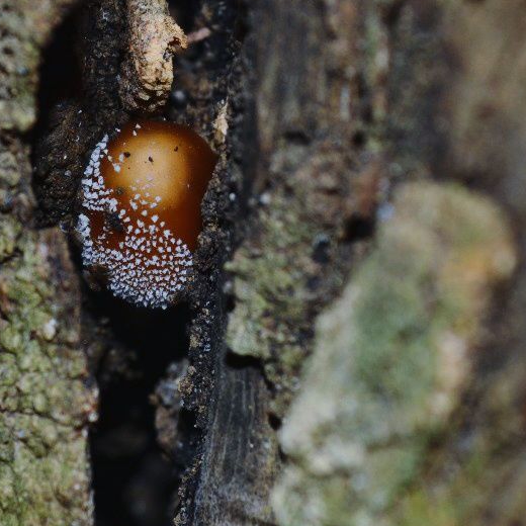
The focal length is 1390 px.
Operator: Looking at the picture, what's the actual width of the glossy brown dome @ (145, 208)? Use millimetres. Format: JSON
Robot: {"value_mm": 6}
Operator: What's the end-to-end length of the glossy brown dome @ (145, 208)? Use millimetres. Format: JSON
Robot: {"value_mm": 10}
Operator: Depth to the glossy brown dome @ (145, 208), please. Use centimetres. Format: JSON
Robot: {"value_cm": 7.6}
